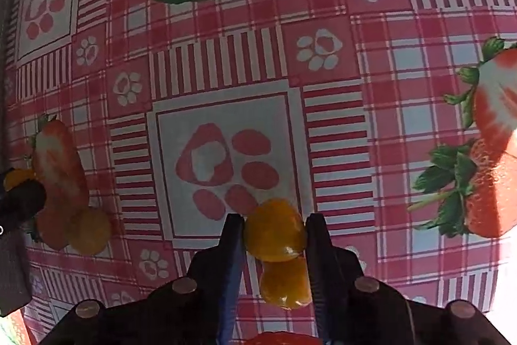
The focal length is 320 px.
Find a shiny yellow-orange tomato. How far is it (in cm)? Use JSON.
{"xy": [273, 231], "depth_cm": 11.0}
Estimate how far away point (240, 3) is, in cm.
13.9
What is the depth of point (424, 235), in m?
0.126
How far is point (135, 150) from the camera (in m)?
0.154
